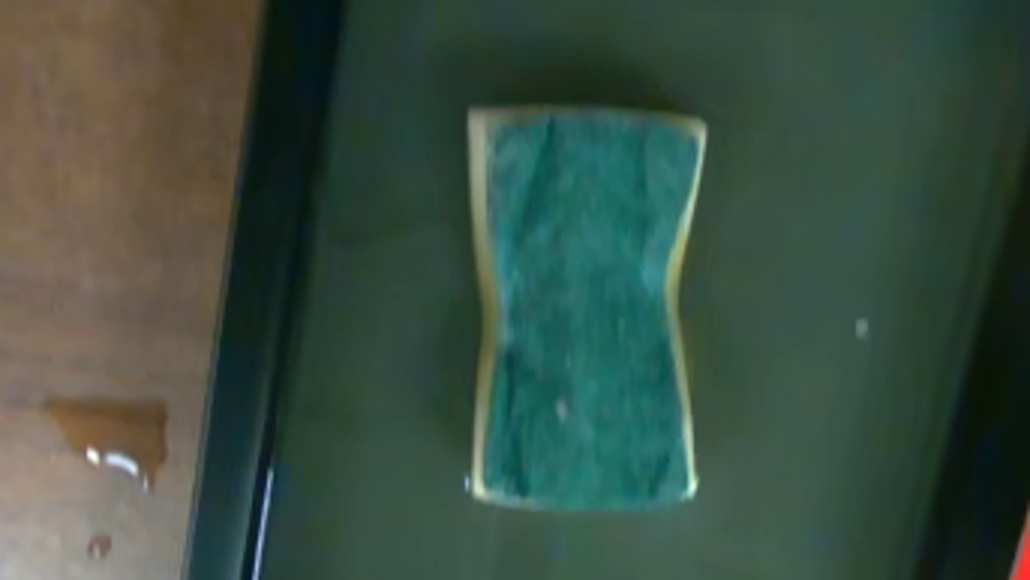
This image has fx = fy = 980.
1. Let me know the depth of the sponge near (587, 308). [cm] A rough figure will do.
It's roughly 22 centimeters from the lens.
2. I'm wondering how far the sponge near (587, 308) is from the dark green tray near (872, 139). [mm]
They're about 87 millimeters apart.
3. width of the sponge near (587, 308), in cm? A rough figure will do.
Maybe 4 centimeters.
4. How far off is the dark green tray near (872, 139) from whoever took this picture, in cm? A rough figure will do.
Somewhere near 25 centimeters.
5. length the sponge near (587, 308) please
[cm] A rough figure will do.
Approximately 9 centimeters.
